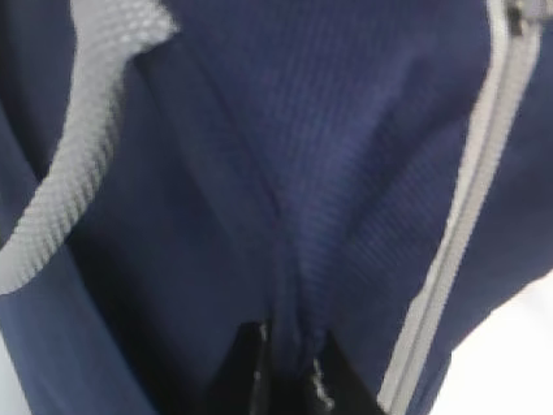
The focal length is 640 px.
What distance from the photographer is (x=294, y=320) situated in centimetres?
10.4

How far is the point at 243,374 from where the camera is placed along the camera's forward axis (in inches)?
3.76

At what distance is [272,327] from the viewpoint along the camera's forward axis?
0.108 meters

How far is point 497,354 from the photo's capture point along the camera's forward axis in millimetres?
340

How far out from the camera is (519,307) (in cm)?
35.9

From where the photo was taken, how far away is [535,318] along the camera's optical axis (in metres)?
0.359

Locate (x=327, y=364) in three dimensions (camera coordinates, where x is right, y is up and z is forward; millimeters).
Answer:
(8, -24, 99)

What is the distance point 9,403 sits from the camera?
26.3 centimetres

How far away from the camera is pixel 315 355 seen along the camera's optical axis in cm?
10.2

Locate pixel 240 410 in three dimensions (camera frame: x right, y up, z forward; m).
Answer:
(-0.005, -0.027, 0.086)

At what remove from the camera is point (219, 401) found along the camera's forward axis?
0.088 meters
